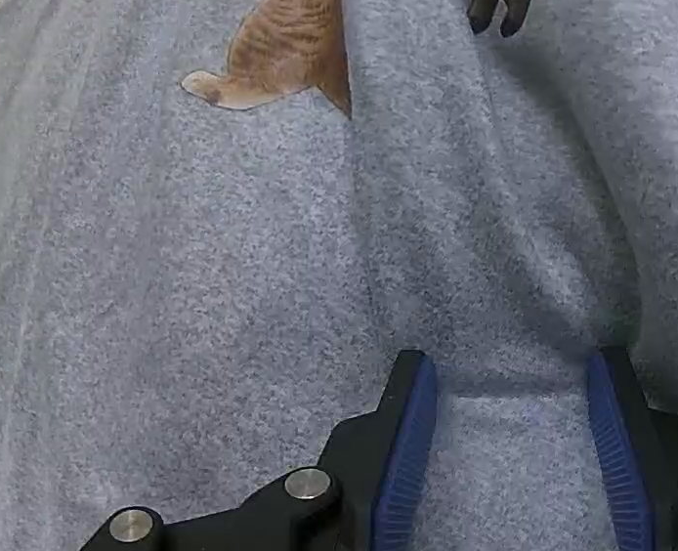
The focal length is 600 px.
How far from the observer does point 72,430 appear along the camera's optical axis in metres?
0.153

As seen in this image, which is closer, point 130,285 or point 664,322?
point 664,322

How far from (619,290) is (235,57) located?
0.121 meters

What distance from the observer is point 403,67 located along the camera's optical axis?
12.2 centimetres

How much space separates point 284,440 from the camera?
0.408 ft

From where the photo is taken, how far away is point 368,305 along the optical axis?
0.407 ft

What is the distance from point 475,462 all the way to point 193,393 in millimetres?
66

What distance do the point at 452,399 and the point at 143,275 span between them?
86mm

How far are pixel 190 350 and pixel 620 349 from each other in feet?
0.308

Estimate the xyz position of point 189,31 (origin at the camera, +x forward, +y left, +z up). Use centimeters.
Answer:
(17.5, 5.0, 7.3)

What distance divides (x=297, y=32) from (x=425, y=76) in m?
0.051

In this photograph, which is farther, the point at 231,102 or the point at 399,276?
the point at 231,102

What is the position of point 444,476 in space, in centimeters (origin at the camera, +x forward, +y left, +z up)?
(10.4, -1.8, -3.7)

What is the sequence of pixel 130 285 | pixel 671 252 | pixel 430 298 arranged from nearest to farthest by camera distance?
pixel 671 252
pixel 430 298
pixel 130 285

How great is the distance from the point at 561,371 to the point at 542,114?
1.96 inches

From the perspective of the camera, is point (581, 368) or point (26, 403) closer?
point (581, 368)

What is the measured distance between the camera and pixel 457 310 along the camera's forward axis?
11.1 centimetres

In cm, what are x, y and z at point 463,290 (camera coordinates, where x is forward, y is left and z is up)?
(11.1, -2.3, -0.3)

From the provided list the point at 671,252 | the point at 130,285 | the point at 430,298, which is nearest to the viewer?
the point at 671,252

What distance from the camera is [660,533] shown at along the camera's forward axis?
6.6 cm

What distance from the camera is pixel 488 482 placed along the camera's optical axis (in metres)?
0.101

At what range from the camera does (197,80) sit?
165mm

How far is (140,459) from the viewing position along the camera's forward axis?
139mm
